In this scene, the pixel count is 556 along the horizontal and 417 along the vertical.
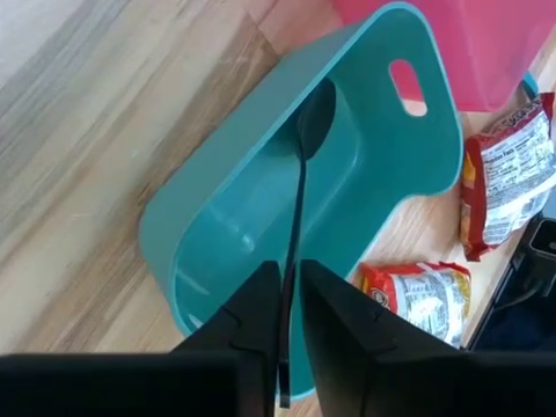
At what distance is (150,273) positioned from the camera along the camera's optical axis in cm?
16.7

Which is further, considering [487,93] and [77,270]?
[487,93]

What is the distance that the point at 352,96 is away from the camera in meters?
0.207

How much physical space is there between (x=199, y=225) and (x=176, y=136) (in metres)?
0.042

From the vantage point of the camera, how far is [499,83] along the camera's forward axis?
20.3cm

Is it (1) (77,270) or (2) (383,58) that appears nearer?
(1) (77,270)

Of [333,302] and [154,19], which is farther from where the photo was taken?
[154,19]

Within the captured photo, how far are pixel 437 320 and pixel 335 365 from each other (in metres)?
0.223

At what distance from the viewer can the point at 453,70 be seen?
179 mm

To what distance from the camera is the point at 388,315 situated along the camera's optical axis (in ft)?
0.237

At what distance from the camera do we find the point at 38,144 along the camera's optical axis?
130 mm

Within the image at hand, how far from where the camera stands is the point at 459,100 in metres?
0.189

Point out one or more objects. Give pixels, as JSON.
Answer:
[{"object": "thin dark spoon", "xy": [299, 198]}]

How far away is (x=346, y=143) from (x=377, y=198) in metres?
0.037

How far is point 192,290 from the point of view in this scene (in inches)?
7.03

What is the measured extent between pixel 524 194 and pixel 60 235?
1.107 feet

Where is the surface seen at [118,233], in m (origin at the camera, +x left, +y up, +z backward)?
(0.067, -0.010, -0.154)

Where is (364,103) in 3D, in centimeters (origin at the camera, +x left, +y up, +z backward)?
(-4.7, 5.7, -20.7)
